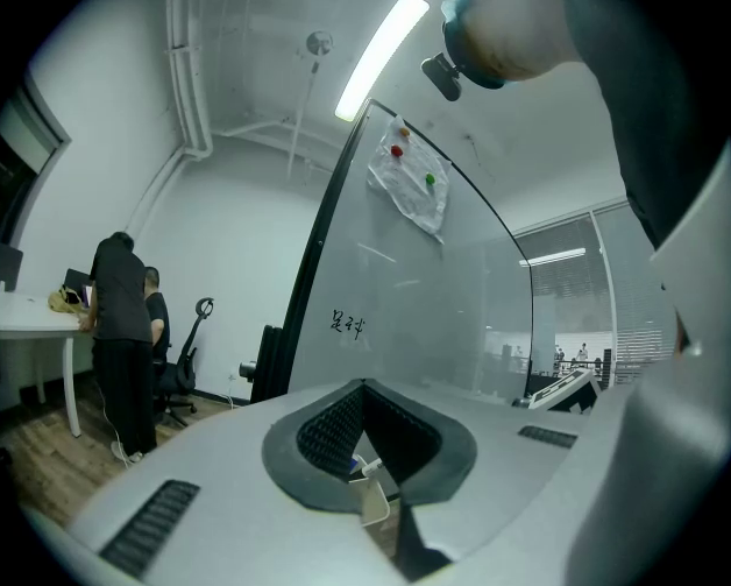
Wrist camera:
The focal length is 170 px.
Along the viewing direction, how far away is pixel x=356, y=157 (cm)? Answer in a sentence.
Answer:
Pixel x=356, y=157 has a depth from the camera of 26.2 cm.
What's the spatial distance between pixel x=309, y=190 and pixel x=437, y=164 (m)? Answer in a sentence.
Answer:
The distance separating pixel x=309, y=190 and pixel x=437, y=164 is roughly 2.372 m.
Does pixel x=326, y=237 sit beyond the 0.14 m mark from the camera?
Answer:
Yes
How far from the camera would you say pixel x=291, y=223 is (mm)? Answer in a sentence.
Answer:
The depth of pixel x=291, y=223 is 2061 mm.
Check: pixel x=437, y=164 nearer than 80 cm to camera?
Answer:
Yes
